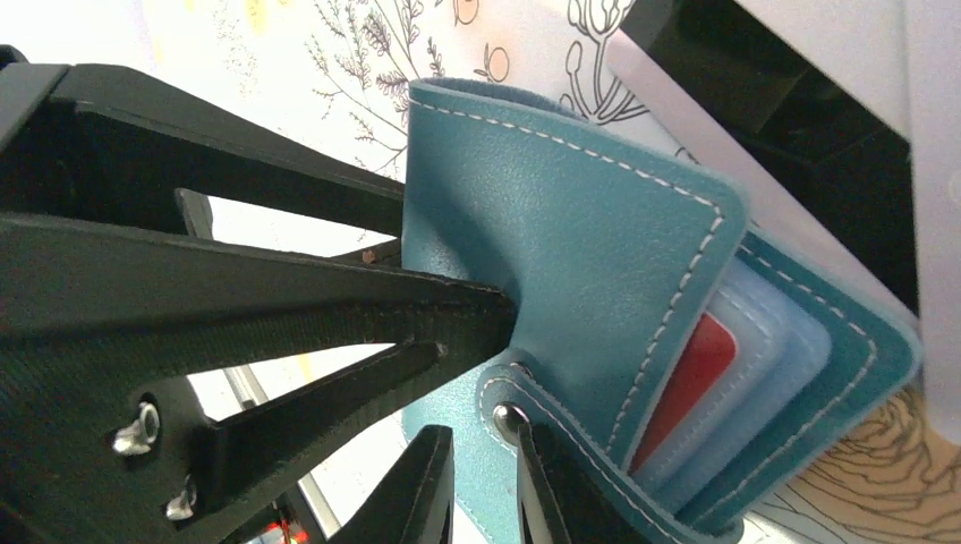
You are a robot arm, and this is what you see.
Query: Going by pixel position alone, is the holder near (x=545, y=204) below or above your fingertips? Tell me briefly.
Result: In the image, the holder near (x=545, y=204) is above the fingertips.
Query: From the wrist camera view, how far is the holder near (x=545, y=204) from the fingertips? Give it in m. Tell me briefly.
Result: Around 0.049m, I'd say.
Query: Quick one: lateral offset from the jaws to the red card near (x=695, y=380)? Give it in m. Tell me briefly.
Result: Something like 0.029m right.
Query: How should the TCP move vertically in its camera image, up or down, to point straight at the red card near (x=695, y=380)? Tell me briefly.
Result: Up, as the camera sees it.
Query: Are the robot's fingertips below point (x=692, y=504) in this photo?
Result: No.
